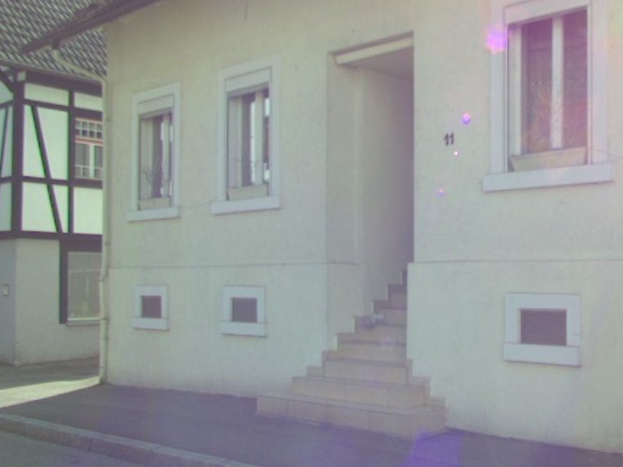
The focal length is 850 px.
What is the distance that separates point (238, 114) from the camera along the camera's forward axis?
11101 millimetres

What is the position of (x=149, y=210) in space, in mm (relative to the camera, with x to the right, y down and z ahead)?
(-2255, -304, 12281)

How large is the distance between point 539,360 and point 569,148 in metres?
1.90

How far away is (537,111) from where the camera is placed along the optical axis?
8292mm

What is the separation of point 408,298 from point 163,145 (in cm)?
491

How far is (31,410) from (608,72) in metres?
8.10

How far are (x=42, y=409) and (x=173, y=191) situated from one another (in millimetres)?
3208

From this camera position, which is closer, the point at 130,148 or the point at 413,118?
the point at 413,118

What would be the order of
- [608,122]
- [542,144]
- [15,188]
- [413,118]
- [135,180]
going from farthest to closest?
[15,188], [135,180], [413,118], [542,144], [608,122]

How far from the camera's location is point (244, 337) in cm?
1044

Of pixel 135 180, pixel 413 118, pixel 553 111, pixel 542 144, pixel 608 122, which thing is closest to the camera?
pixel 608 122

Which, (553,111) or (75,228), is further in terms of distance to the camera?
(75,228)

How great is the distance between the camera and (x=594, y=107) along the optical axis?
7.14 meters

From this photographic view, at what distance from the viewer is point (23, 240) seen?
641 inches

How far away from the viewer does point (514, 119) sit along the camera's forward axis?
7902 millimetres

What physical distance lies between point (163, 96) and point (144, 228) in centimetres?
183

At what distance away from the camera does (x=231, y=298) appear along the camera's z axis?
10.7 m

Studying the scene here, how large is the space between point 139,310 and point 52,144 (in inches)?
225

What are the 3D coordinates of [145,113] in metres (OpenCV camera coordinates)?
(-2.34, -1.65, 12.45)

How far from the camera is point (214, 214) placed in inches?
434

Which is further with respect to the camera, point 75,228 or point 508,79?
point 75,228

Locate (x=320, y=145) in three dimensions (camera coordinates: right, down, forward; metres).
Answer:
(0.12, -0.97, 9.70)

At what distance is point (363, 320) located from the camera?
974cm
